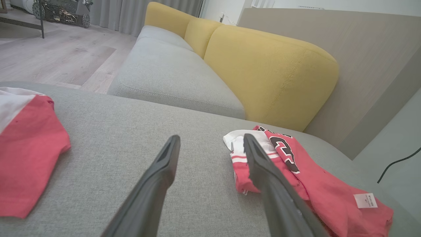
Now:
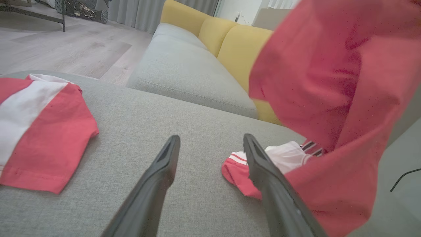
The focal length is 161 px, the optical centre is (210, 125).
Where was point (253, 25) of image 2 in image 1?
[237, 25]
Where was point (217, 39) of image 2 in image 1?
[203, 40]
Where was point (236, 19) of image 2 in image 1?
[221, 20]
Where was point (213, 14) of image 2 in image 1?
[198, 15]
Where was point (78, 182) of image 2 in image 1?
[47, 203]
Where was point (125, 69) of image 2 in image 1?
[109, 74]
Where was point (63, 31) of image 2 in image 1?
[42, 37]
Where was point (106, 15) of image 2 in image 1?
[88, 19]
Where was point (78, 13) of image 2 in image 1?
[58, 19]
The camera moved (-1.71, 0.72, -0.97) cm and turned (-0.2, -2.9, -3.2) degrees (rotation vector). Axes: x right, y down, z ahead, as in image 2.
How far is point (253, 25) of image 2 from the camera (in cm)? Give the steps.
In image 1: (237, 25)
Lens distortion: small
With the camera's turn undone = (237, 25) rotated by (0.2, 2.9, 3.2) degrees = (251, 25)
Shift in x = 251 - 253 = -2 px, too small to triangulate
Depth by eye ≈ 169.8 cm
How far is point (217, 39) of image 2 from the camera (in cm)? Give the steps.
In image 1: (203, 40)
Lens distortion: small
With the camera's turn undone = (203, 40) rotated by (0.2, 2.9, 3.2) degrees = (216, 39)
Shift in x = 216 - 217 = -1 px, too small to triangulate
Depth by eye ≈ 161.1 cm
